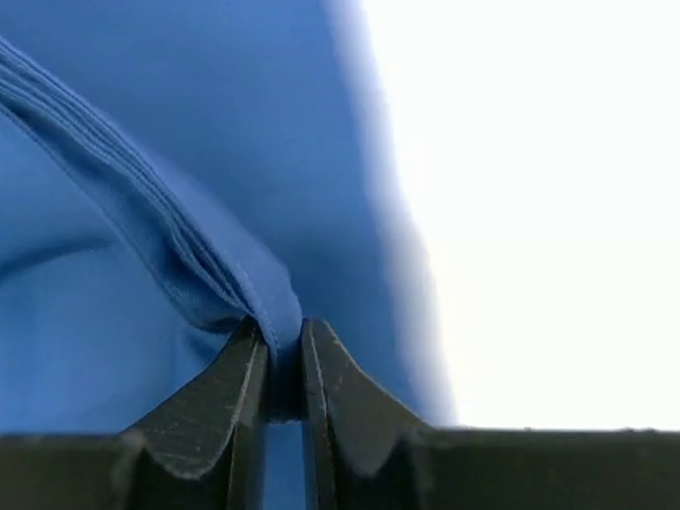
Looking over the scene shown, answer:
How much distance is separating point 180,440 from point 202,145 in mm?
105

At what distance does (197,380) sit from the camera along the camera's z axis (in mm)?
100

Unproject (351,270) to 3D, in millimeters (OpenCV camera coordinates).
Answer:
(3, 4, 183)

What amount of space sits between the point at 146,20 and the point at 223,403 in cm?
11.5

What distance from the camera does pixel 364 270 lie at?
0.18m

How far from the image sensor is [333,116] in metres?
0.18

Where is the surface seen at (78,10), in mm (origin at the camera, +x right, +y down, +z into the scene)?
(-68, -63, 158)

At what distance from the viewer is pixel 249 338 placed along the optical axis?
124mm

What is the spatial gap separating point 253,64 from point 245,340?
0.271 ft

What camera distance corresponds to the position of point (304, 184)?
0.572ft

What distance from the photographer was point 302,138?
17.4cm

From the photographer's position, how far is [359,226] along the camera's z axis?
183 millimetres

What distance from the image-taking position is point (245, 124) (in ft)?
0.56

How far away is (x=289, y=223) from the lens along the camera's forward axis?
0.571ft

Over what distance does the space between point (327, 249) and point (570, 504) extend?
0.15 m

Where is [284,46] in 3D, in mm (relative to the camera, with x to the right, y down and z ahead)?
(-15, -57, 172)
